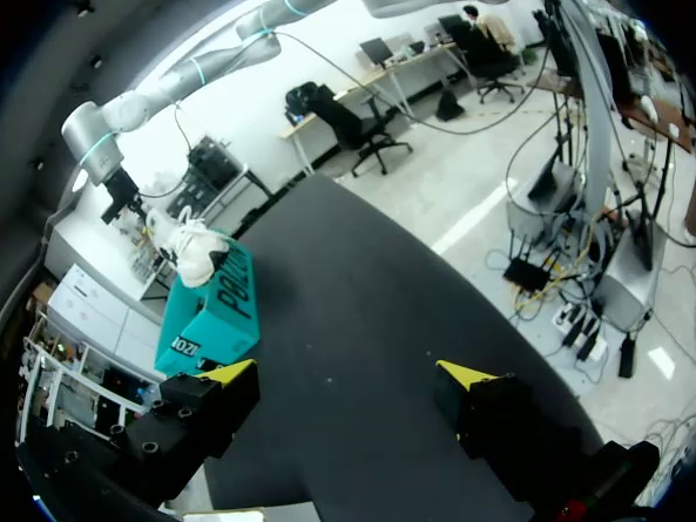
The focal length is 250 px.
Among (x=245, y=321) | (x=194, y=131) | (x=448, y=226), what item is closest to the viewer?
(x=245, y=321)

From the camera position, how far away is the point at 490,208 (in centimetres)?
133.9

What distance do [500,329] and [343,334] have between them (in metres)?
0.259

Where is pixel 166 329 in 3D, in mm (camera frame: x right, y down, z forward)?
(-543, 197, 574)

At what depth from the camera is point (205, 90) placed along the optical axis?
2.123 m

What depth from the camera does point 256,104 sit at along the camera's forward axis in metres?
2.484

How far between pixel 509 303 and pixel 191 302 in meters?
1.243

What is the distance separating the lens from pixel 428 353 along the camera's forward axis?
32.0cm

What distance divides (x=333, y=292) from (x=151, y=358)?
3180 millimetres

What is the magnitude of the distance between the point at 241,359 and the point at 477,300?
1.707ft

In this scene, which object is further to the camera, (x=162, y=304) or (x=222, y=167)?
(x=162, y=304)

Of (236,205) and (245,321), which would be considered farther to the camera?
(236,205)

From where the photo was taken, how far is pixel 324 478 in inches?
10.36

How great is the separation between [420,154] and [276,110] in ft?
6.141

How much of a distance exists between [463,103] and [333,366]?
10.812 ft

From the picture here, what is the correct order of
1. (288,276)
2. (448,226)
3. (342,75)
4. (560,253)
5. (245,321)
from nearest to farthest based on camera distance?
(245,321), (288,276), (560,253), (448,226), (342,75)

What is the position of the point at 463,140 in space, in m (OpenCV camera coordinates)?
(1.067, -1.136, 1.939)

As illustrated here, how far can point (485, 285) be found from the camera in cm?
99.1

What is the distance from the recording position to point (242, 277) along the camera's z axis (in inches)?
25.84

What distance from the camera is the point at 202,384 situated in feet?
0.214

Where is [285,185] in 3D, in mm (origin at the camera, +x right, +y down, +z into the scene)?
(-838, -1020, 3181)

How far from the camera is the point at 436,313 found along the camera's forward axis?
352mm

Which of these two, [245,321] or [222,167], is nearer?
[245,321]
